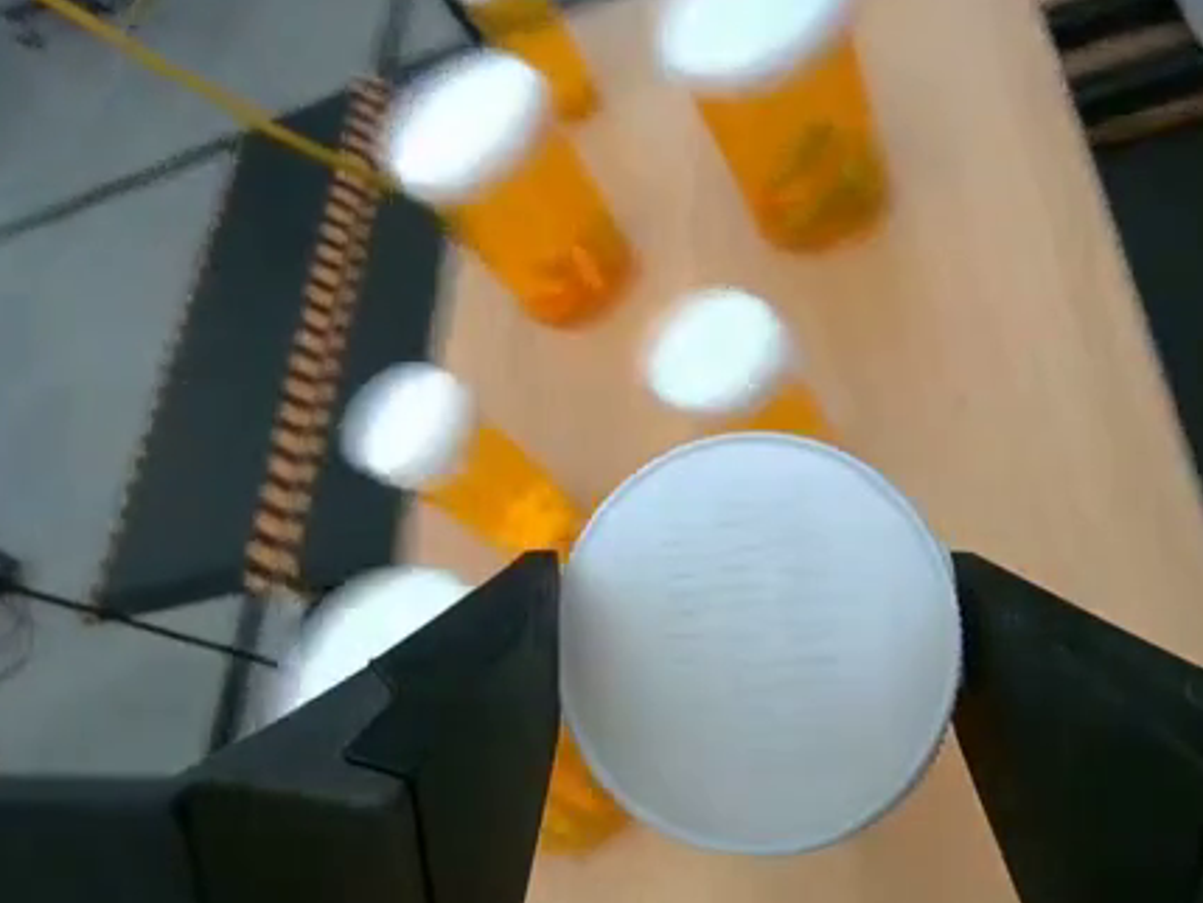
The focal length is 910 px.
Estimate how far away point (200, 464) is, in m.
1.979
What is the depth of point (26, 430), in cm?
235.3
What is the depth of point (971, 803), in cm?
16.5
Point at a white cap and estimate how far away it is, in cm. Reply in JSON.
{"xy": [761, 637], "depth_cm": 9.5}
